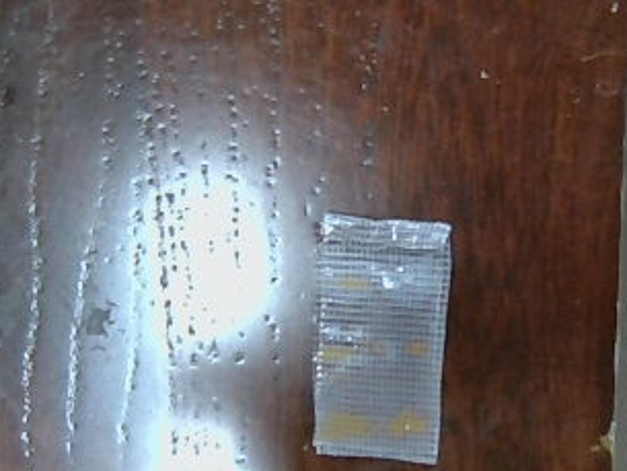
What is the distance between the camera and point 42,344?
0.807 feet

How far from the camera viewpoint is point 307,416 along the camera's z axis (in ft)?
0.782

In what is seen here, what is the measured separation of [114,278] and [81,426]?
1.54 inches

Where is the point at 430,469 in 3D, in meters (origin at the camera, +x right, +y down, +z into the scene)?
(0.029, 0.059, 0.235)

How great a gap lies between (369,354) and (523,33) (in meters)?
0.084

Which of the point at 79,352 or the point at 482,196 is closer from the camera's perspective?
the point at 482,196

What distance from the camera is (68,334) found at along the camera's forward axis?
24.5 centimetres

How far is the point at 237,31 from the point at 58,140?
0.165 ft

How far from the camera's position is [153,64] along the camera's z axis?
0.762ft

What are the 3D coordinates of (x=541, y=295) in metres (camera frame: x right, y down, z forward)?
(0.055, 0.014, 0.224)

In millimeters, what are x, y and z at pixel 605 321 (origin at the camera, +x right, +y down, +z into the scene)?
(70, 21, 223)

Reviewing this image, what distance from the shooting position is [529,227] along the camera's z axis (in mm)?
222

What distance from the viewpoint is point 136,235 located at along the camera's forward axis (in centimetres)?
23.9

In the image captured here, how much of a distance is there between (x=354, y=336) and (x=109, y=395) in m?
0.063

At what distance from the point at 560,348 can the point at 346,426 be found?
0.185 ft

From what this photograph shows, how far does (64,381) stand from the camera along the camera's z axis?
24.7 cm

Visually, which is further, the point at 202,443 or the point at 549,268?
the point at 202,443

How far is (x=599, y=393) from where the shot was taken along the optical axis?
0.738 ft

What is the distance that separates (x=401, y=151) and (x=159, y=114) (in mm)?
58

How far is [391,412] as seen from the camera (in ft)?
0.767
